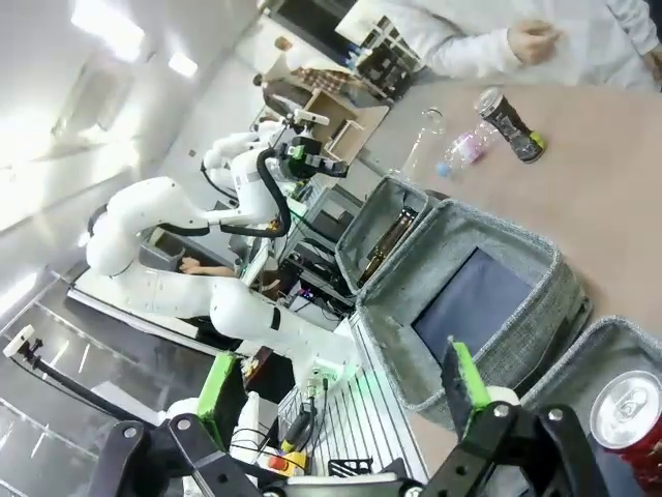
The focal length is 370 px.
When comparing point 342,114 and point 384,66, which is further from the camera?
point 384,66

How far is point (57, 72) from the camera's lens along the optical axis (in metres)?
1.782

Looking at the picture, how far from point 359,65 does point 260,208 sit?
459.1 centimetres

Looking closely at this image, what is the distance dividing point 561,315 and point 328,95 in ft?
8.222

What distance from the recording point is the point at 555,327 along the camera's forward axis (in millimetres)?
317

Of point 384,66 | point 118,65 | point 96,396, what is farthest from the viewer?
point 384,66

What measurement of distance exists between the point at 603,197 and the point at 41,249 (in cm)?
378.9

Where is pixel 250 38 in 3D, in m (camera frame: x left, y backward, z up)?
(1.154, -4.614, 3.073)

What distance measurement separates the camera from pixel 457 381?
120 millimetres

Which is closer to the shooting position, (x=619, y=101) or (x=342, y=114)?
(x=619, y=101)

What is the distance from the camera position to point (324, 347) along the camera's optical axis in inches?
37.64

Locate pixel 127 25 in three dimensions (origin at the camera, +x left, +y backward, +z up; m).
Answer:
(1.556, -2.170, 1.756)

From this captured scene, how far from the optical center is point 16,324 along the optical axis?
7.494ft

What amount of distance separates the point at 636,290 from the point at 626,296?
0.045ft

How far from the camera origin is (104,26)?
6.345 feet

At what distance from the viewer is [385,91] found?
4.878 metres

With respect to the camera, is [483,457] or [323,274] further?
[323,274]

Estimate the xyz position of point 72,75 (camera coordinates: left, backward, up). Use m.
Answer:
(1.814, -1.960, 1.268)

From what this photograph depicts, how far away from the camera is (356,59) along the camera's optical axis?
4.796 metres

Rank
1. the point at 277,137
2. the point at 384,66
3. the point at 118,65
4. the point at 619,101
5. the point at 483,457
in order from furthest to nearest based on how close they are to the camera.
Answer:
the point at 384,66 > the point at 118,65 > the point at 277,137 > the point at 619,101 > the point at 483,457

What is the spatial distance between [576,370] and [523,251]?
0.650ft

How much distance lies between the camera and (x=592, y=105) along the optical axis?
1.516 feet

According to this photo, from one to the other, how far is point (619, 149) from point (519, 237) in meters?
0.214
